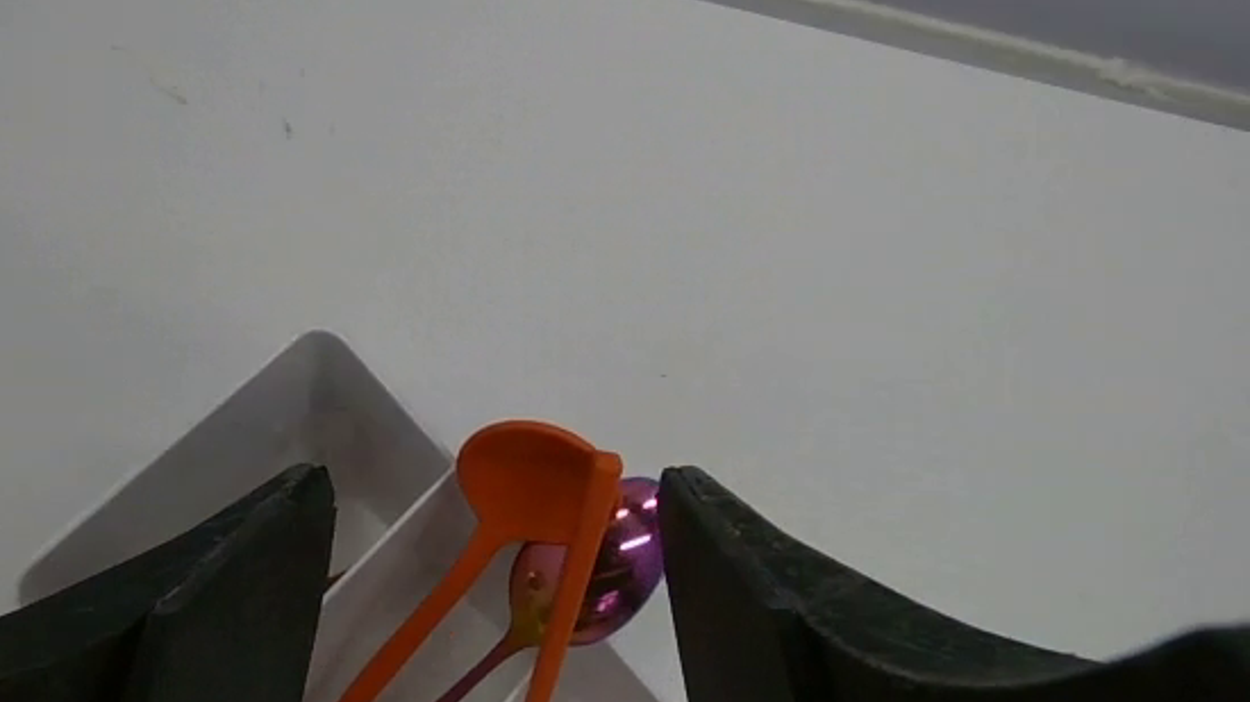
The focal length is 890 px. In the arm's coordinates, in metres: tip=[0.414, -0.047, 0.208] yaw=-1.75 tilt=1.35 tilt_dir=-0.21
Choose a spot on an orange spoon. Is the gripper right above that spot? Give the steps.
Orange spoon: at (535, 480)
Spot straight below the gripper: (447, 665)
Gap right in the image: about 0.015 m
Gap up in the image: about 0.023 m
Image right, in the arm's axes = (cos(yaw), sin(yaw)) = (cos(-1.75), sin(-1.75)) = (-0.178, -0.984)
Image up, in the arm's axes = (-sin(yaw), cos(yaw)) = (0.984, -0.178)
Move = gap right * image right + gap up * image up = 0.015 * (-0.178, -0.984) + 0.023 * (0.984, -0.178) = (0.020, -0.019) m
Goal = tip + move = (0.414, -0.047) + (0.020, -0.019) = (0.434, -0.066) m
Distance to move = sqrt(0.020^2 + (-0.019)^2) = 0.028 m
Lined up (within 0.02 m)? 0.028 >= 0.02, so no
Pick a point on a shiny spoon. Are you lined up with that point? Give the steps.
Shiny spoon: at (626, 575)
Spot straight below the gripper: (447, 665)
Gap right in the image: about 0.041 m
Gap up in the image: about 0.006 m
Image right, in the arm's axes = (cos(yaw), sin(yaw)) = (cos(-1.75), sin(-1.75)) = (-0.178, -0.984)
Image up, in the arm's axes = (-sin(yaw), cos(yaw)) = (0.984, -0.178)
Move = gap right * image right + gap up * image up = 0.041 * (-0.178, -0.984) + 0.006 * (0.984, -0.178) = (-0.001, -0.041) m
Goal = tip + move = (0.414, -0.047) + (-0.001, -0.041) = (0.413, -0.088) m
Distance to move = sqrt((-0.001)^2 + (-0.041)^2) = 0.041 m
Lined up (within 0.02 m)? 0.041 >= 0.02, so no
